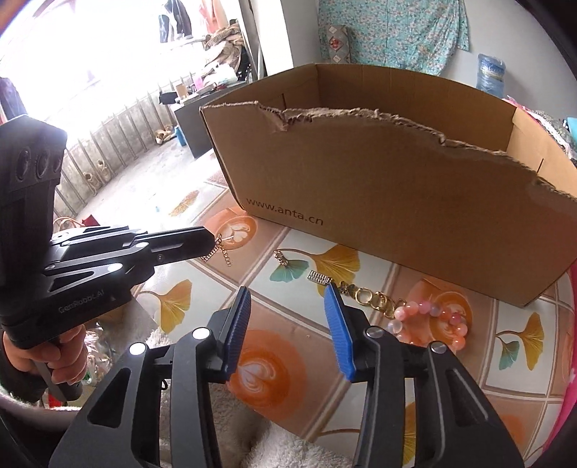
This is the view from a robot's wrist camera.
**Question:** Report the depth value at the open cardboard box at pixel <414, 201>. Measure in cm. Roughly is fine. Answer in JSON.
**Answer:** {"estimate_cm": 11}

**Question:** Camera-to-spot at <432, 337> range? Measure in cm. Roughly is fine. Answer in JSON.
**Answer:** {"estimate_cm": 11}

**Question:** how far apart the gold earring at pixel <280, 257> and the gold clasp at pixel <367, 296>
Measure in cm. Roughly is fine. Answer in JSON.
**Answer:** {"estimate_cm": 7}

